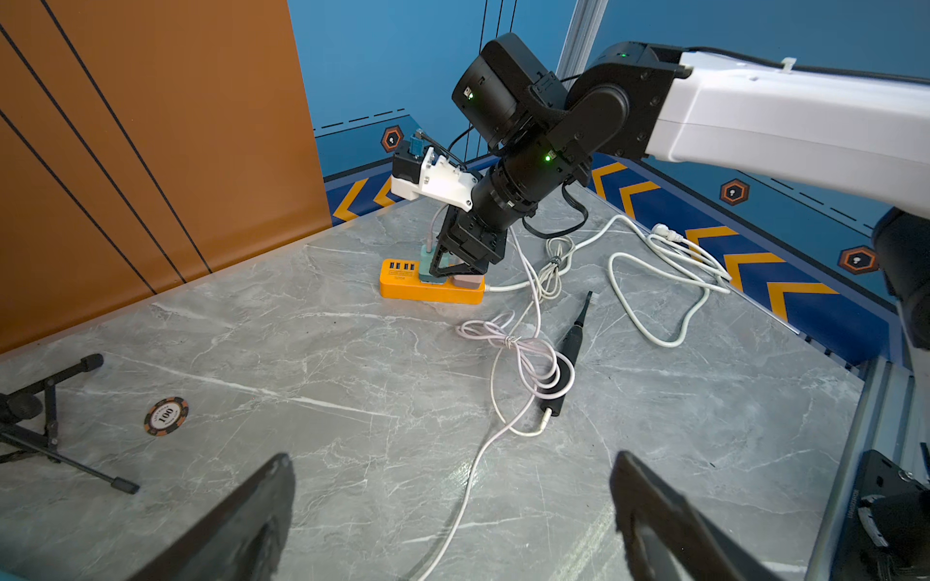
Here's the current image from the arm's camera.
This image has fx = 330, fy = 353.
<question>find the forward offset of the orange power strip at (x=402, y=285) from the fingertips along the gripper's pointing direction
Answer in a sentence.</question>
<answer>Counting only the direction the gripper points, the orange power strip at (x=402, y=285) is ahead of the jaw tips by 36.4 cm.</answer>
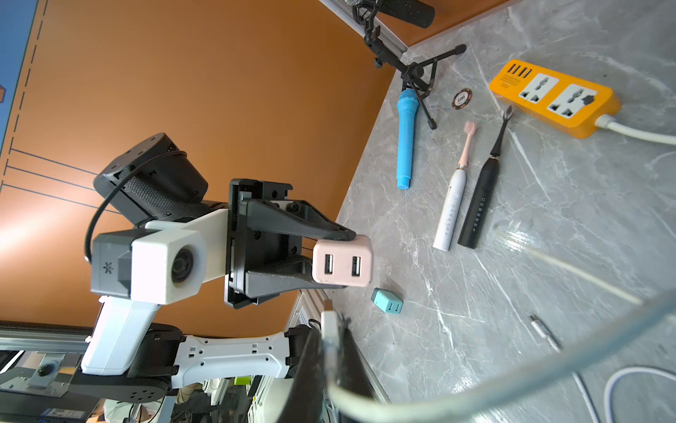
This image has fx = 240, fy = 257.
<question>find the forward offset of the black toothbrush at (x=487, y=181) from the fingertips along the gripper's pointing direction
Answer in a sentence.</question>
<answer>Counting only the direction the gripper points, the black toothbrush at (x=487, y=181) is ahead of the jaw tips by 28.3 cm.</answer>
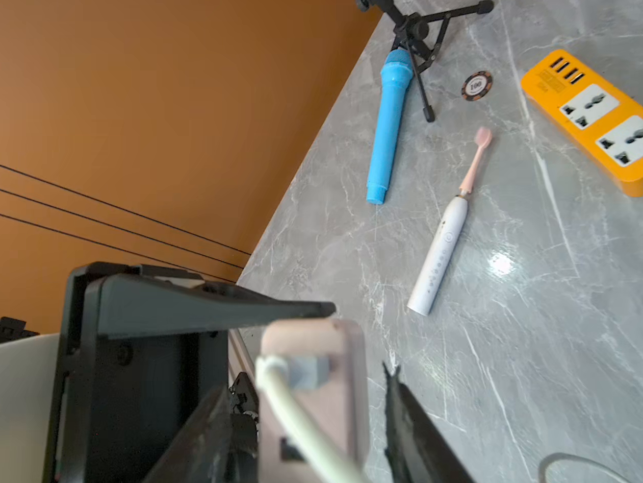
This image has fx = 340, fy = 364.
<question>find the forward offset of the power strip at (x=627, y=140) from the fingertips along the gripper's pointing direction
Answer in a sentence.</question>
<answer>Counting only the direction the gripper points, the power strip at (x=627, y=140) is ahead of the jaw tips by 22.6 cm.</answer>
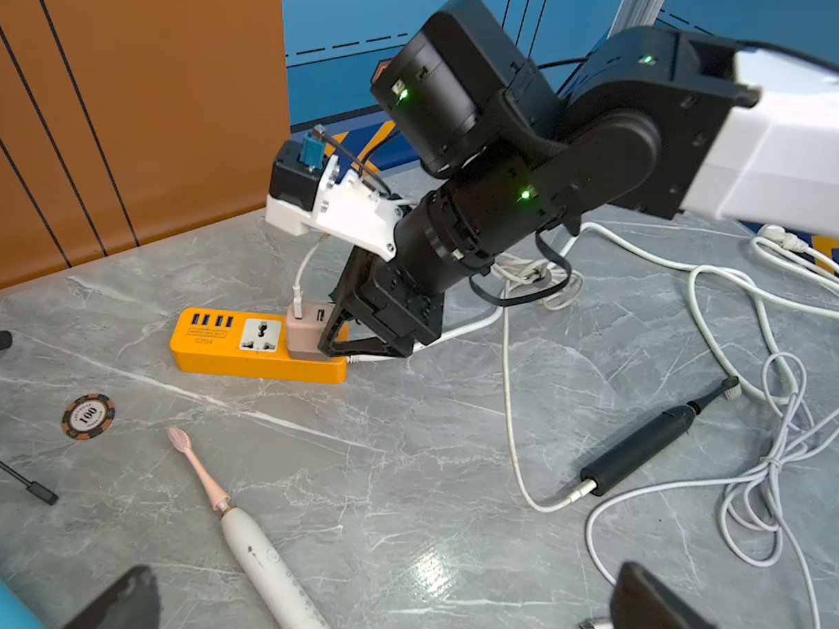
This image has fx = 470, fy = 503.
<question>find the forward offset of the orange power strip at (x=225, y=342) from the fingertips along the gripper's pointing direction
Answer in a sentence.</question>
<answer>Counting only the direction the gripper points, the orange power strip at (x=225, y=342) is ahead of the jaw tips by 30.5 cm.</answer>
